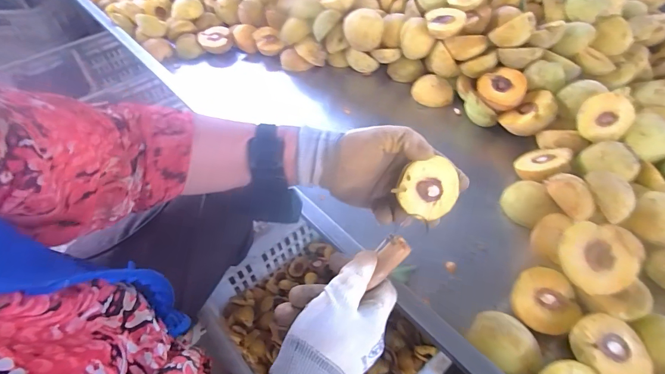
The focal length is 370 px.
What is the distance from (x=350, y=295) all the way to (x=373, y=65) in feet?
1.770

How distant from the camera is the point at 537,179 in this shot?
19.53 inches

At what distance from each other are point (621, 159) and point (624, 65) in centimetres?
23.2

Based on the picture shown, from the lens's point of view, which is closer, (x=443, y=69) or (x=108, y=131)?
(x=108, y=131)

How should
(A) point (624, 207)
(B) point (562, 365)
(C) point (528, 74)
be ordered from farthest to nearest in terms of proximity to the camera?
(C) point (528, 74) → (A) point (624, 207) → (B) point (562, 365)

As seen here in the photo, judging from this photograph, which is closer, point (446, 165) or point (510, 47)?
point (446, 165)

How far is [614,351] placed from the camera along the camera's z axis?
0.355 meters

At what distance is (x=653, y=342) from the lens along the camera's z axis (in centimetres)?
36.5

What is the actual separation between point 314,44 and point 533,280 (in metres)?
0.563

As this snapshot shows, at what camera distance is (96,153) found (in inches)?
11.44

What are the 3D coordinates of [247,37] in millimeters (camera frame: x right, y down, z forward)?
(-182, -321, 787)

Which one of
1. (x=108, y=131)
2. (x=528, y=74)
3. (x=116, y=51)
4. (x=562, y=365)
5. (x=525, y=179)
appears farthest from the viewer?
(x=116, y=51)

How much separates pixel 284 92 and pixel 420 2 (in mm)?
311

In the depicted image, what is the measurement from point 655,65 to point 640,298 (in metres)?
0.494

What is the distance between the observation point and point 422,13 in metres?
0.670

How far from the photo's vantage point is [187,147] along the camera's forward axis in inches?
13.96

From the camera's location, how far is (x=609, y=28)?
59.9 centimetres

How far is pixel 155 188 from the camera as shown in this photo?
358 millimetres

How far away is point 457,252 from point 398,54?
398mm

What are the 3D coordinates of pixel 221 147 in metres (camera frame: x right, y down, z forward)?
(-0.111, -0.040, 0.370)

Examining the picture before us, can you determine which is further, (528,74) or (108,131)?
(528,74)

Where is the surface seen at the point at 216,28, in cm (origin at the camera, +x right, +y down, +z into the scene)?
(-25.0, -34.3, 79.4)

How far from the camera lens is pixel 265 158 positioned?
372 millimetres
